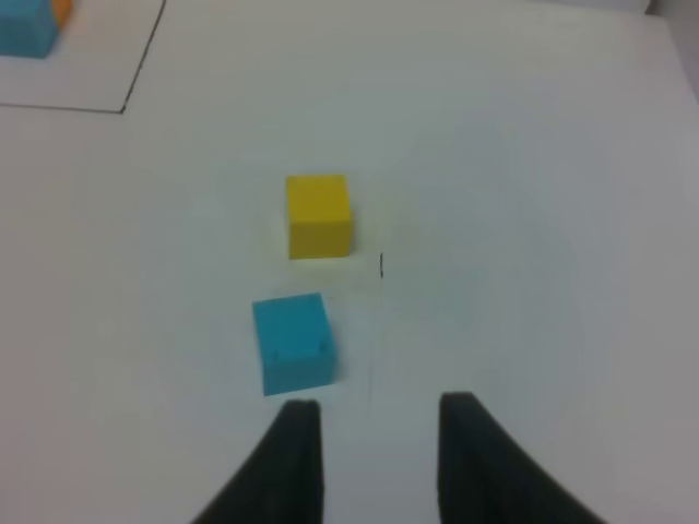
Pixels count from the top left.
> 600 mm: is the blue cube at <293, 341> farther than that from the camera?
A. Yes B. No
B
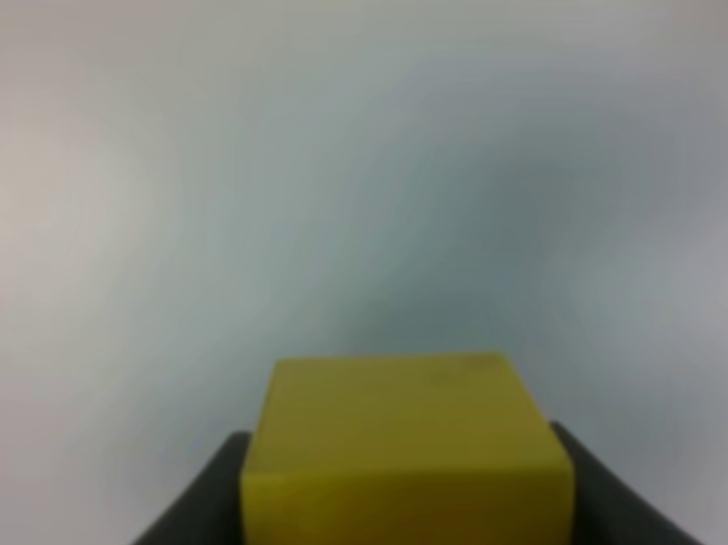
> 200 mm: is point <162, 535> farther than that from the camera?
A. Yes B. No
B
